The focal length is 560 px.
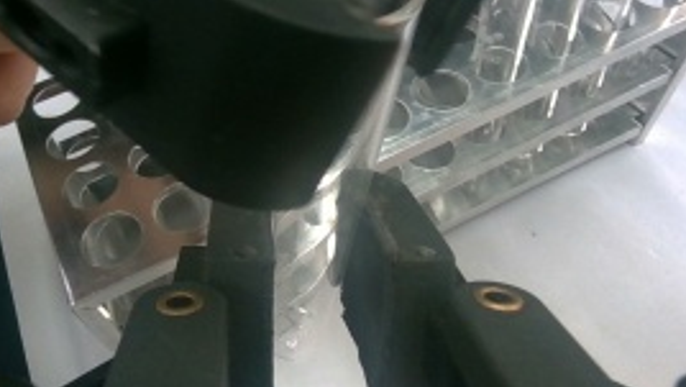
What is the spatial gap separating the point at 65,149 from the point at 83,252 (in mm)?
44

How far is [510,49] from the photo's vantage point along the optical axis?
7.86 inches

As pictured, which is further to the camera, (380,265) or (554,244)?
(554,244)

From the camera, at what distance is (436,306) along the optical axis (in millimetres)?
81

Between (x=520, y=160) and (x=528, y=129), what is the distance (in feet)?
0.08

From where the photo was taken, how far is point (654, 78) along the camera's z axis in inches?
9.36

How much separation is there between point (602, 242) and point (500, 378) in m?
0.20

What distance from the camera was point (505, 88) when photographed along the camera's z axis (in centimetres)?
19.3

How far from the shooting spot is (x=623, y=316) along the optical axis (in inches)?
8.72

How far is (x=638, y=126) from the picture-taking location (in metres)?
0.26

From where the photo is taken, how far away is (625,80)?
0.24 m

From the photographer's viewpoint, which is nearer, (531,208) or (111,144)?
(111,144)

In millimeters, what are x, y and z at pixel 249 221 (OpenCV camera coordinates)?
(-15, 4, 85)

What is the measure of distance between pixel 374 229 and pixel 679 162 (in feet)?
0.74

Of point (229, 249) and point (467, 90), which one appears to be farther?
point (467, 90)

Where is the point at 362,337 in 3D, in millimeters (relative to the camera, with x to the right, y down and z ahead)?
(3, 23, 91)

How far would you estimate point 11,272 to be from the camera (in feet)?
0.76
